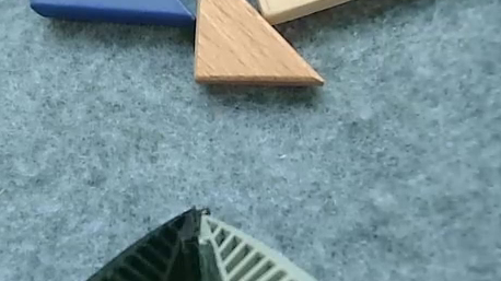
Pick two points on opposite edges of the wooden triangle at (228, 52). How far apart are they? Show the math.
Physical size ≈ 2.3 cm
Edge pixels: (199, 81), (263, 18)
Apparent size = √((263 - 199)² + (81 - 18)²) = 90 px
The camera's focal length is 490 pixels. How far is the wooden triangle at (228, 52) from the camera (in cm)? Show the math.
Distance = focal length · physical size / apparent size = 490 · 2.3 / 90 = 12.5 cm
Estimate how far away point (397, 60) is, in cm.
13.3
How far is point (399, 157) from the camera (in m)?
0.130
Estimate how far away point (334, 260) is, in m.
0.130
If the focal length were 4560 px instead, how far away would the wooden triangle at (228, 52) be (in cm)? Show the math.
Distance = focal length · physical size / apparent size = 4560 · 2.3 / 90 = 116.5 cm
